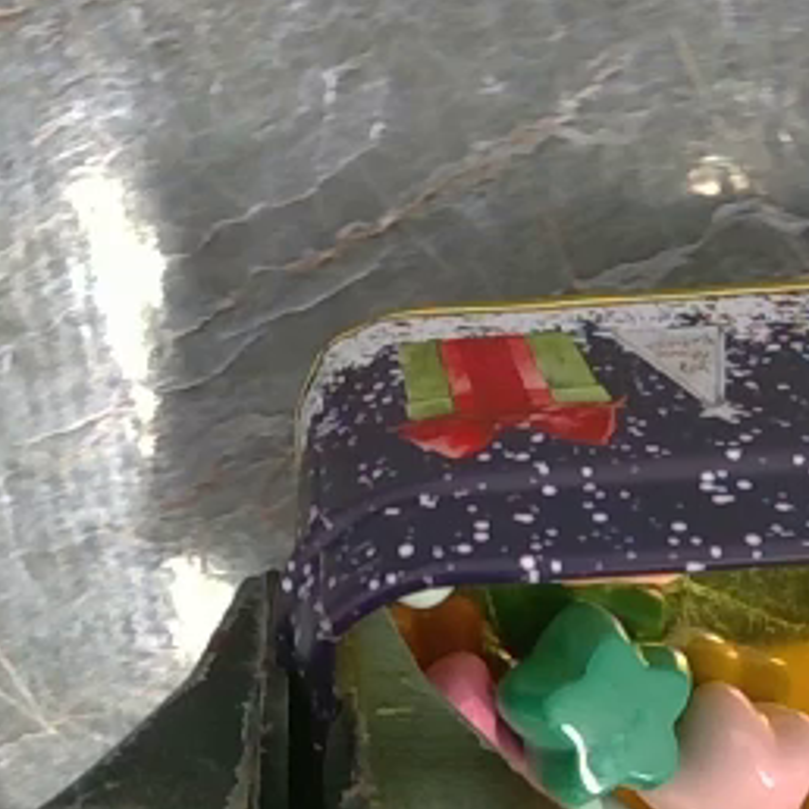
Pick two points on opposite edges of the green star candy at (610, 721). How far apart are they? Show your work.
Physical span ≈ 2.3 cm
Opposite edges: (531, 655), (673, 773)
Span in the image = √((673 − 531)² + (773 − 655)²) = 185 px
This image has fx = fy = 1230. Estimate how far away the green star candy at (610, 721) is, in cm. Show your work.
Depth = focal length × physical span ÷ span in the image = 1230 × 2.3 ÷ 185 = 15.3 cm
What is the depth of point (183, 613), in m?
0.18
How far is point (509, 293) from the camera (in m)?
0.16
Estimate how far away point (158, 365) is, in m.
0.17
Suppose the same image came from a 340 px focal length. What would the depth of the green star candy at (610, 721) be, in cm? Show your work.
Depth = focal length × physical span ÷ span in the image = 340 × 2.3 ÷ 185 = 4.2 cm
